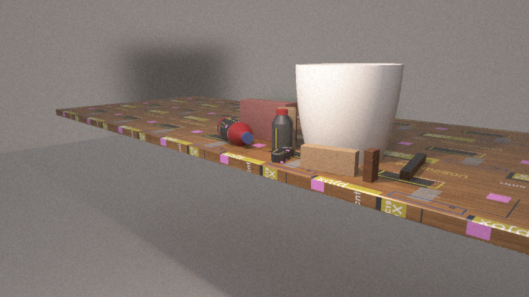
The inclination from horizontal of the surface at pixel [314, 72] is 89°.
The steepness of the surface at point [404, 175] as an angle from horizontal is 90°.
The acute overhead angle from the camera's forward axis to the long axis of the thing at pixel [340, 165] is 57°.
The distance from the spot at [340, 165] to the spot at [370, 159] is 74 mm.
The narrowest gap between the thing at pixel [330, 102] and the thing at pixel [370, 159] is 78 mm.
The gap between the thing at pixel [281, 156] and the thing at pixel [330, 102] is 30 mm.
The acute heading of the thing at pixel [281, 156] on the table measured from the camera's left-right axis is 65°.
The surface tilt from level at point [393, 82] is 86°.
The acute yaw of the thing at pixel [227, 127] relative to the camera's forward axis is 23°.
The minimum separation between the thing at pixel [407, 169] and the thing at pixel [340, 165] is 83 mm.
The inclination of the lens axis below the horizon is 14°.
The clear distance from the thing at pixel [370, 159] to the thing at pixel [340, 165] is 25 mm.
